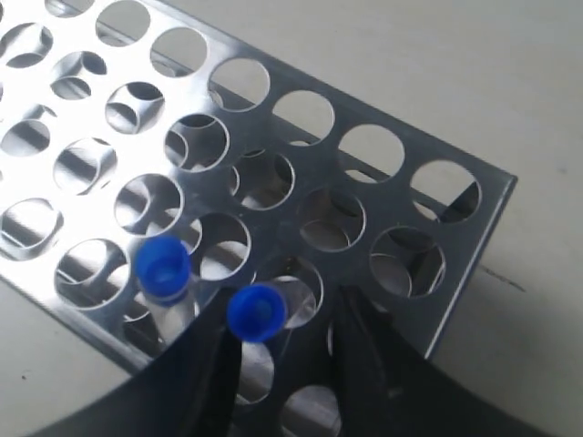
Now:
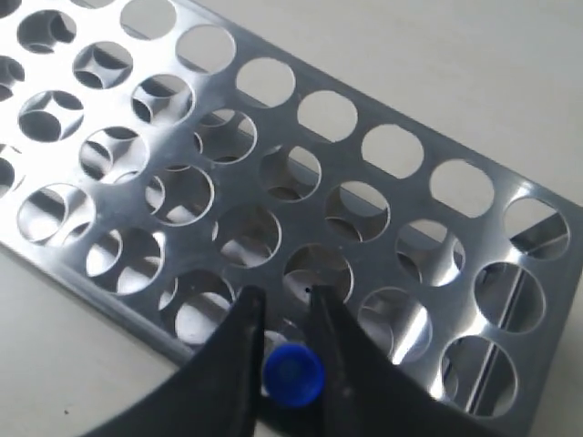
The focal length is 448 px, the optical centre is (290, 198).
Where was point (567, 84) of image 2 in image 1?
[577, 48]
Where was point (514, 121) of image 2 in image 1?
[514, 91]
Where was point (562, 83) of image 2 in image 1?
[571, 48]
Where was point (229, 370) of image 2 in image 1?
on the gripper
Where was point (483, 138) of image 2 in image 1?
[478, 110]
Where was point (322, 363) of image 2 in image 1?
on the gripper
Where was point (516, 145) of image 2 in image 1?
[514, 116]
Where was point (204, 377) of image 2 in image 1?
on the gripper
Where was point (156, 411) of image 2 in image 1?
on the gripper
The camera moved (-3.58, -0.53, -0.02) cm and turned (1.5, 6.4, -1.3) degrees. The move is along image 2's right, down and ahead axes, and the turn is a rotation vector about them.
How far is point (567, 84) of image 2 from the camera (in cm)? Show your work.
Match in image 1: (577, 48)
Lens distortion: small
With the camera's turn undone = (577, 48) rotated by (-1.5, -6.4, 1.3) degrees = (512, 75)
Disparity in x = 512 - 567 = -55 px
Pixels from centre = 512 - 290 = 222 px
Depth = (focal length · move right - pixels from centre · move ahead) / disparity = (448 · (-3.58) - 222 · (-0.02)) / (-55) = (-1603.84 - (-4.44)) / (-55) = -1599.4 / (-55) = 29.1 cm
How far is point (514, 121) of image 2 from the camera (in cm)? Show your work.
Match in image 1: (514, 91)
Lens distortion: small
With the camera's turn undone = (514, 91) rotated by (-1.5, -6.4, 1.3) degrees = (456, 112)
Disparity in x = 456 - 514 = -58 px
Pixels from centre = 456 - 290 = 166 px
Depth = (focal length · move right - pixels from centre · move ahead) / disparity = (448 · (-3.58) - 166 · (-0.02)) / (-58) = (-1603.84 - (-3.32)) / (-58) = -1600.52 / (-58) = 27.6 cm
